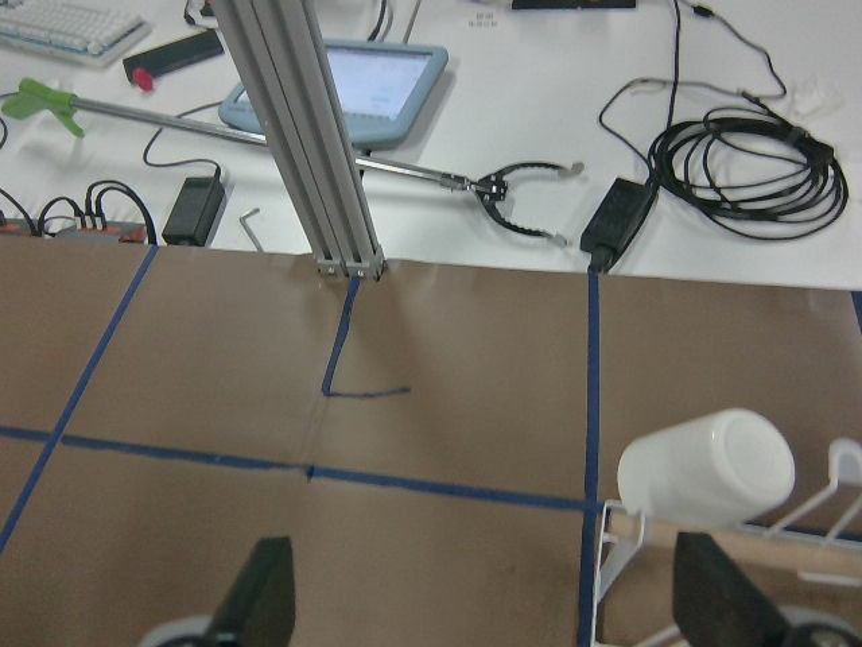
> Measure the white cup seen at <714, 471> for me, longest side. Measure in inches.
4.3 inches
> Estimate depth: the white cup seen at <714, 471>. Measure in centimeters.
35.3 centimeters
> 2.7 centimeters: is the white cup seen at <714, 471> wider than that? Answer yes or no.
yes
